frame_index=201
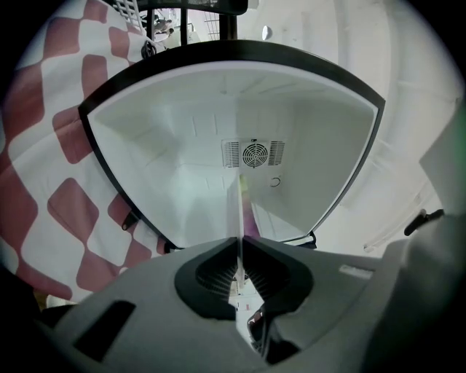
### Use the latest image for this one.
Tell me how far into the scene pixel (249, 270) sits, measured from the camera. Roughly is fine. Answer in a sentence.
It's 91 mm away.

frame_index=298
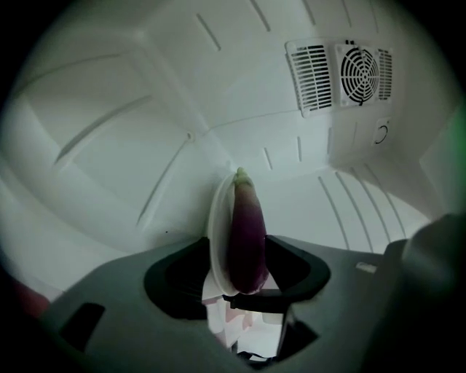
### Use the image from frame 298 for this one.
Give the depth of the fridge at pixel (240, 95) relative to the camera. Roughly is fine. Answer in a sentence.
It's 128 mm away.

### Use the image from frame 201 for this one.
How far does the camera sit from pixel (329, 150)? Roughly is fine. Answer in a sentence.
Pixel (329, 150) sits about 192 mm away.

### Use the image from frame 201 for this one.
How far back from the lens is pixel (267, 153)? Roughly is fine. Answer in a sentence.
It's 362 mm away.

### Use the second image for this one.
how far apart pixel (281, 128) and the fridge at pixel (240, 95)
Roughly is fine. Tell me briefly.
Close to 83 mm.

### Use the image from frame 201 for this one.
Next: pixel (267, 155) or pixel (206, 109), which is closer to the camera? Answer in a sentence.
Pixel (206, 109) is closest.

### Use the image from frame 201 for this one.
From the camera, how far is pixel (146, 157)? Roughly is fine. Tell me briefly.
210 mm from the camera.

